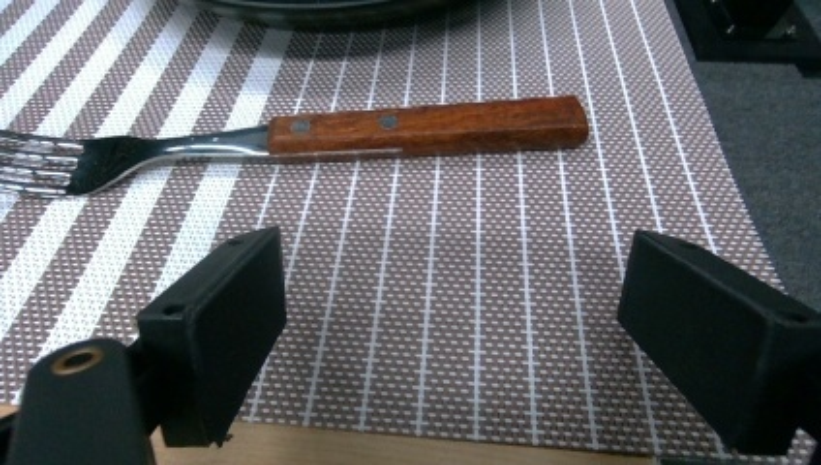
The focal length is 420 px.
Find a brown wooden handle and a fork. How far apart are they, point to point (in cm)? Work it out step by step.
Brown wooden handle: at (531, 123), depth ≈ 12.8 cm
Fork: at (49, 165), depth ≈ 13.8 cm
Offset across the image ≈ 15.7 cm
Depth offset = 13.8 − 12.8 = 1.0 cm
Total distance = √(offset across the image² + depth offset²) = √(15.7² + 1.0²) = 15.7 cm
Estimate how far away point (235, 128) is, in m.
0.144
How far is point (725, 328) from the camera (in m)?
0.066
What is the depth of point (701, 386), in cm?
7.1
